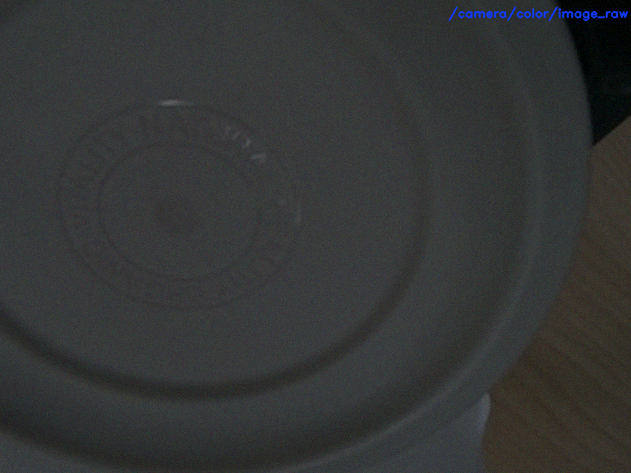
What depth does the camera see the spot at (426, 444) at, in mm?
I'd estimate 238 mm.
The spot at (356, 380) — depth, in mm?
It's 88 mm away.
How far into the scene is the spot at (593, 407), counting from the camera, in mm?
Roughly 306 mm.
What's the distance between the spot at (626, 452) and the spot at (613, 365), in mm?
About 74 mm.
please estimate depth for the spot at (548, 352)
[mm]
The camera is 280 mm from the spot at (548, 352).
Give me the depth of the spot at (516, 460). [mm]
I'd say 331 mm.
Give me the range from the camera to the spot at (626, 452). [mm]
Close to 330 mm.
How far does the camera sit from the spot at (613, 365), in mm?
That's 288 mm.
